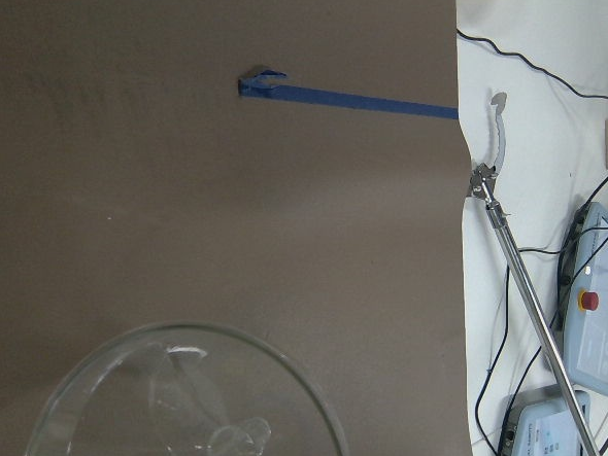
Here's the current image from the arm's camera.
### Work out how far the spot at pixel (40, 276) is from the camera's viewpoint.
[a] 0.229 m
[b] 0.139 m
a

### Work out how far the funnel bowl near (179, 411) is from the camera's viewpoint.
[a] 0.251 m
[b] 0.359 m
a

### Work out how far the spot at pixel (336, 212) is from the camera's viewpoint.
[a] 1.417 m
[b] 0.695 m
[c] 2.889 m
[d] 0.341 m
d

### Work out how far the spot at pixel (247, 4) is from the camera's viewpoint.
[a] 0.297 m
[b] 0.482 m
a

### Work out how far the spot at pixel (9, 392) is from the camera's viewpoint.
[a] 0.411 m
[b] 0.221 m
b

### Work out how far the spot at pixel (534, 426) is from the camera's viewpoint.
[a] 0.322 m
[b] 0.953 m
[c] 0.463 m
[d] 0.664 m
d

